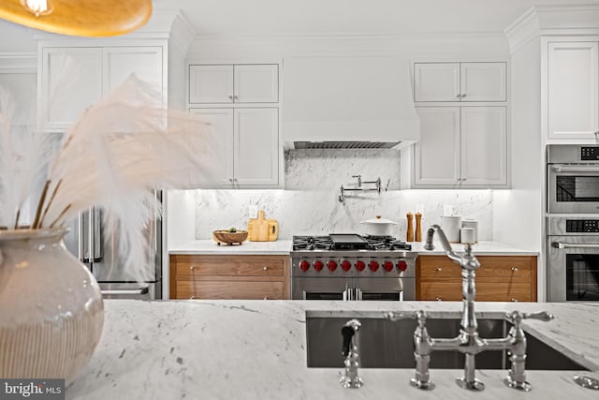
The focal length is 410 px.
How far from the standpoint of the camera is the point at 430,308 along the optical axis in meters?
1.43

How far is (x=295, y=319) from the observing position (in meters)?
1.29

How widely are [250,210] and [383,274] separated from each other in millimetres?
1401

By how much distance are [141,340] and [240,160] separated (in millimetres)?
2450

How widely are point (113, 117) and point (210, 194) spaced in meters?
3.18

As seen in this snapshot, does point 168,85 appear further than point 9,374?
Yes

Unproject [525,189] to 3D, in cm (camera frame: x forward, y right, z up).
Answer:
(320, 177, 8)

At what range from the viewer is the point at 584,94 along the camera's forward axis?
3010 millimetres

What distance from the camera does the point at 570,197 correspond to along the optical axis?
298 cm

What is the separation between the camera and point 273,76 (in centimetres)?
344

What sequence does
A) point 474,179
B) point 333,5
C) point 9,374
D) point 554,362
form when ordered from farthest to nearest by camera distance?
point 474,179, point 333,5, point 554,362, point 9,374

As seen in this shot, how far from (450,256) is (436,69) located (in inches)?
111

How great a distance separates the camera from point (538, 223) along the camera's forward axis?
3.01m

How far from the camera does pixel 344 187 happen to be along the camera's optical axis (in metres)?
3.80

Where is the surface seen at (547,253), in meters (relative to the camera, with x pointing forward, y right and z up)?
(2.98, 1.81, -0.39)

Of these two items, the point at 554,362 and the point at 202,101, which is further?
the point at 202,101

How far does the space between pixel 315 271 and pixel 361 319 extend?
1.65 metres

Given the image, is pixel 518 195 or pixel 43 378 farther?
pixel 518 195

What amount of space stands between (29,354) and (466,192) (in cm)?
367

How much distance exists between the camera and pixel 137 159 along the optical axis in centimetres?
73

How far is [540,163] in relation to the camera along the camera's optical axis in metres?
2.99

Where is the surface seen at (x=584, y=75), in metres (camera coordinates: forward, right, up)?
(3.01, 2.10, 0.92)

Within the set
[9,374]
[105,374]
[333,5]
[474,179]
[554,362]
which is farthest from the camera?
[474,179]
